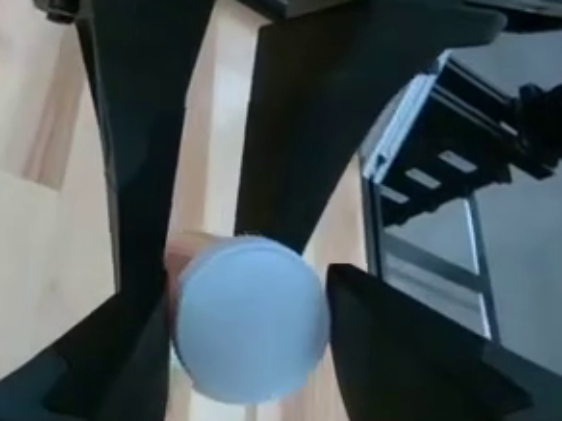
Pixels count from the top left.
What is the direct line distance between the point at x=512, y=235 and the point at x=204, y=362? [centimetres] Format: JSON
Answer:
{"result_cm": 257.6}
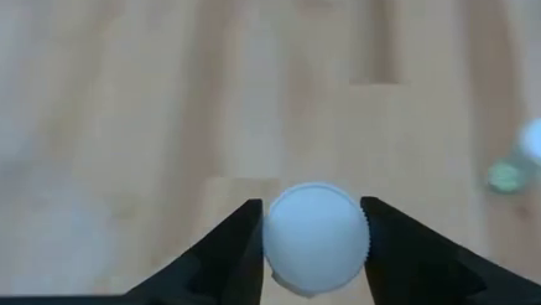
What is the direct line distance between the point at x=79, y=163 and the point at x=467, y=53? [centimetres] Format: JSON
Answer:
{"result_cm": 30.3}
